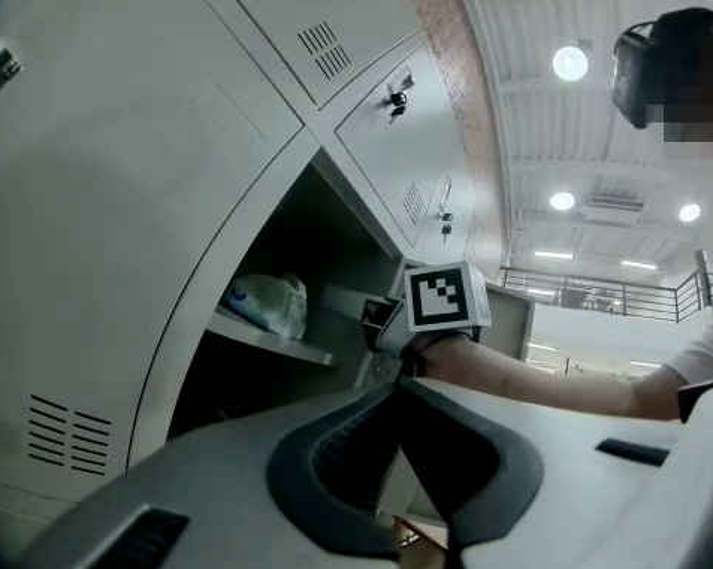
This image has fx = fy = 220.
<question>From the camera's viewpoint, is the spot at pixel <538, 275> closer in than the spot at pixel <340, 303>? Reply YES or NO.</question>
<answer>NO.</answer>
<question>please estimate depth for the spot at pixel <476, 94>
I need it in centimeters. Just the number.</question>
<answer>183</answer>
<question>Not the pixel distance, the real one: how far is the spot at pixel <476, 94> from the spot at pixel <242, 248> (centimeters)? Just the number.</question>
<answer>303</answer>
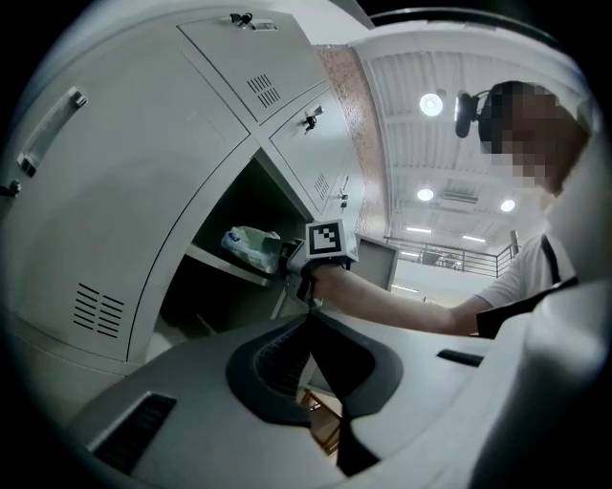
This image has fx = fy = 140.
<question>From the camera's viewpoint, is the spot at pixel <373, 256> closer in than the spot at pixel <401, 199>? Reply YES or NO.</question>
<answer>YES.</answer>
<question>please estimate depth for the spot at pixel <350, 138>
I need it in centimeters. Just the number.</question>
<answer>54</answer>
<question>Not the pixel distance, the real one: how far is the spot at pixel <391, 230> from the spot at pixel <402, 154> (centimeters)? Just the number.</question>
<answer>298</answer>
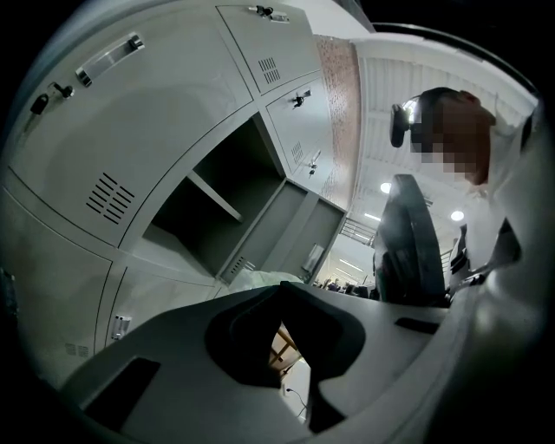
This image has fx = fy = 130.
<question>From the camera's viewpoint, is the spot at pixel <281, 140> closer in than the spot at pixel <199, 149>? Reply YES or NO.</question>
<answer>NO.</answer>
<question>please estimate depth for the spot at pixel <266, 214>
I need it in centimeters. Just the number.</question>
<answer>45</answer>
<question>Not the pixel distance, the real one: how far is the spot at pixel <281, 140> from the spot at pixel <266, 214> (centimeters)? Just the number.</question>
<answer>25</answer>
